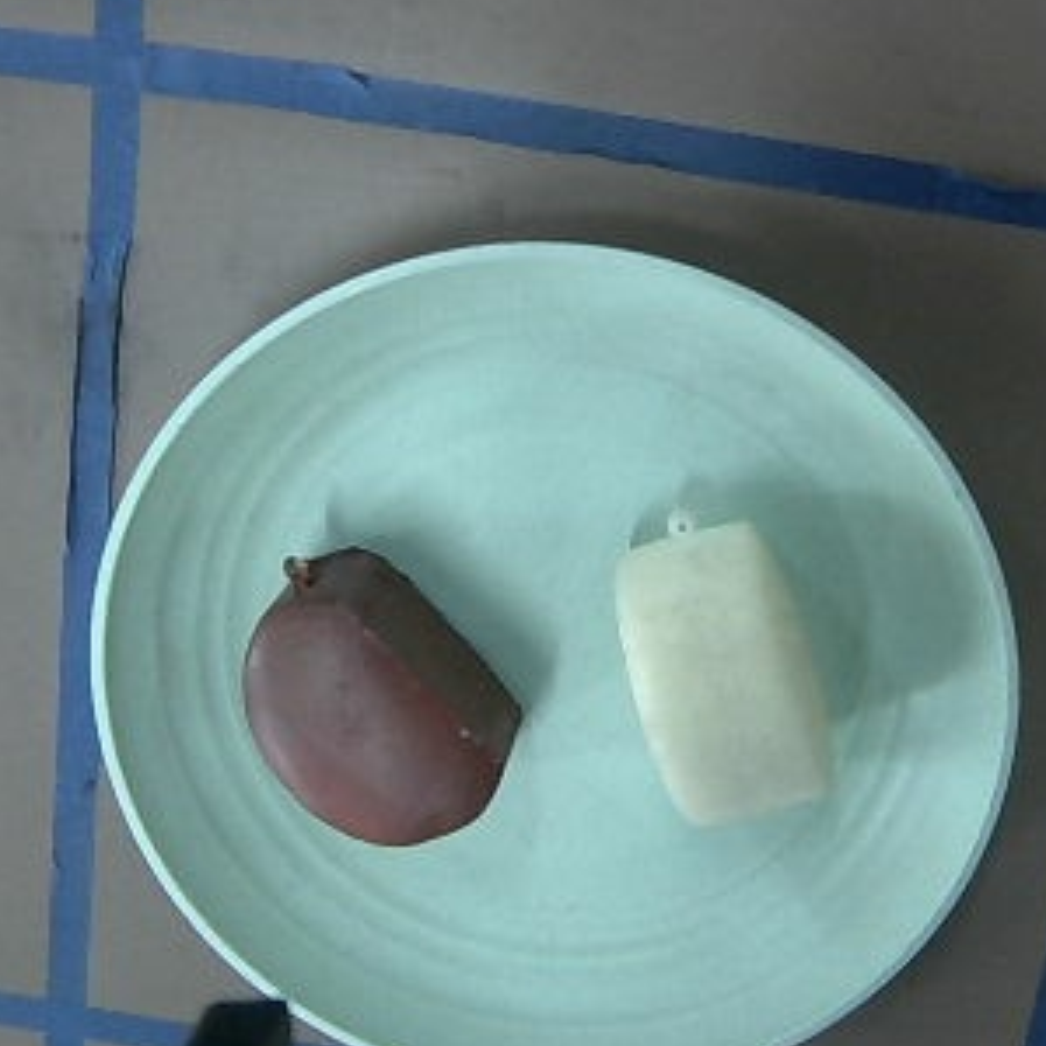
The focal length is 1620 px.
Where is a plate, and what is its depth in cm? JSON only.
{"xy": [491, 414], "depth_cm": 35.5}
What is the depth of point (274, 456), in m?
0.357
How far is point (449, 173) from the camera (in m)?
0.342
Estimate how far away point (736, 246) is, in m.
0.344
